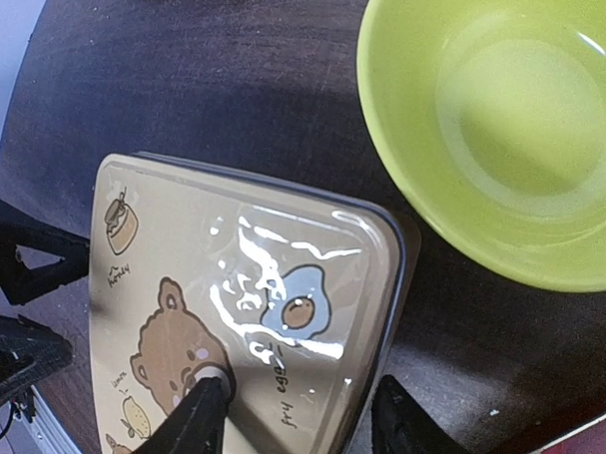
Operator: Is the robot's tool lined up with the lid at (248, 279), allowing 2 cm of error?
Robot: No
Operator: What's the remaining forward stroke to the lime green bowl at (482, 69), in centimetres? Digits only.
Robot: 5.4
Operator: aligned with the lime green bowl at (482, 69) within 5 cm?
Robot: No
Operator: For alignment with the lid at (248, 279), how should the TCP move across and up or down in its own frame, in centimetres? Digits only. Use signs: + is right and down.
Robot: (-1.3, -3.7)
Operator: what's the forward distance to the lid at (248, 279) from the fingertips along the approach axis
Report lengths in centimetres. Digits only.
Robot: 0.9
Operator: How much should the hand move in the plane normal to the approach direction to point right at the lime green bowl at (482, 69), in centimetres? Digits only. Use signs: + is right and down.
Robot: (6.9, -9.4)
